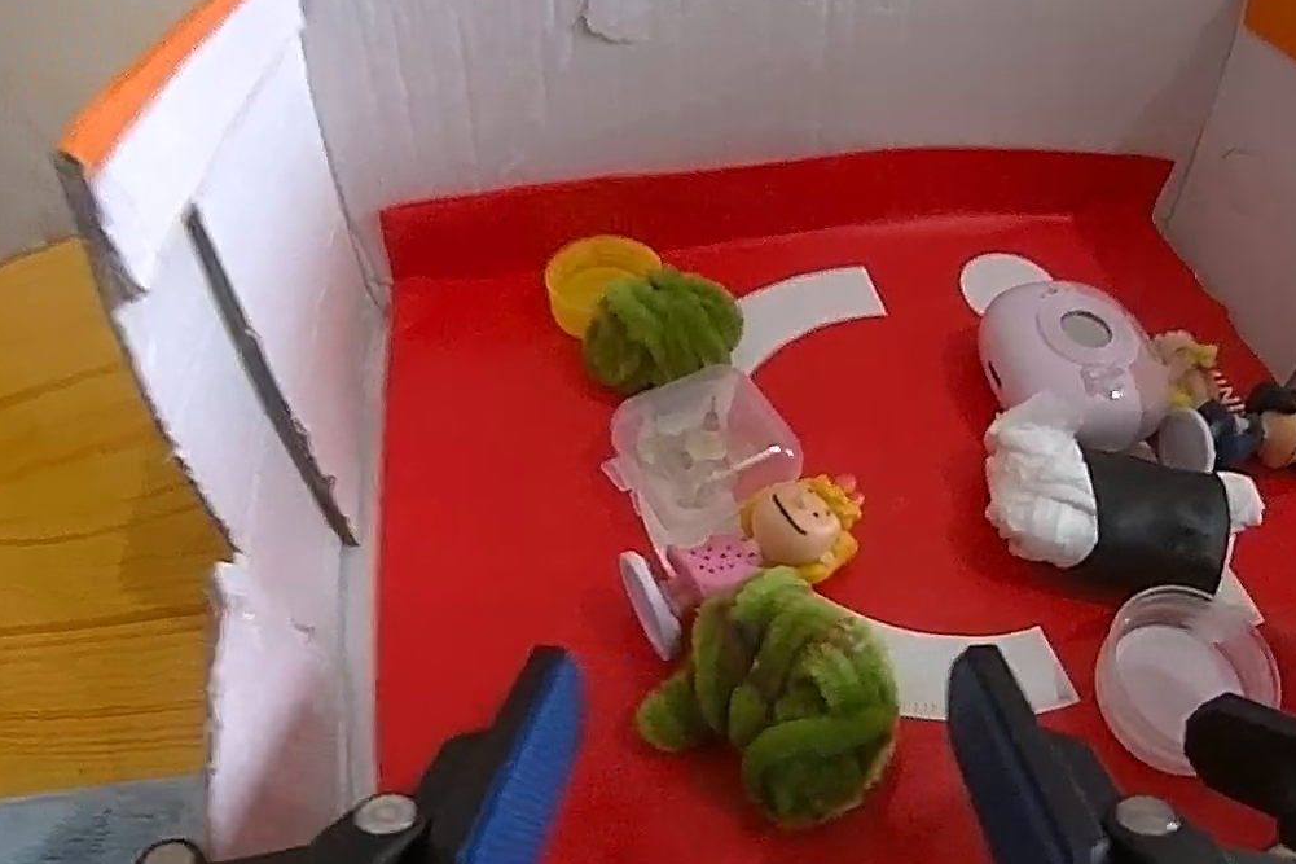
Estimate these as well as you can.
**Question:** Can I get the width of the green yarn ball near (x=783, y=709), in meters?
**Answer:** 0.040 m

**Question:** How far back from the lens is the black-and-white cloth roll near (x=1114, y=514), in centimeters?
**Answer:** 15.5 cm

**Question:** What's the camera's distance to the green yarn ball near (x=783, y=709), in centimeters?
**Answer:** 11.8 cm

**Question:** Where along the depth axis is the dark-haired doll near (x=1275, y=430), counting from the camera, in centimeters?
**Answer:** 17.8 cm

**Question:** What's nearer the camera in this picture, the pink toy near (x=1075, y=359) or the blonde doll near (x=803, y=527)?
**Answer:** the blonde doll

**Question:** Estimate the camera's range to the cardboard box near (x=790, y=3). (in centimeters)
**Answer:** 18.2 cm

